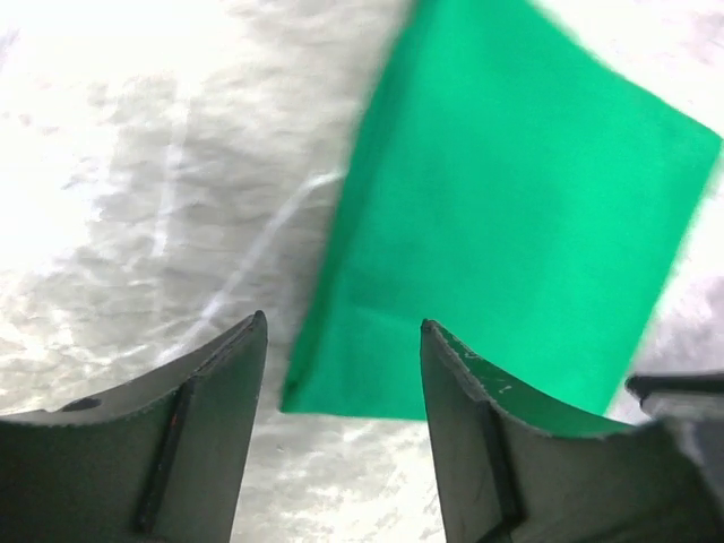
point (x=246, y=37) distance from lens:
166 mm
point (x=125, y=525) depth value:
67 mm
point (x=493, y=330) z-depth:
265 mm
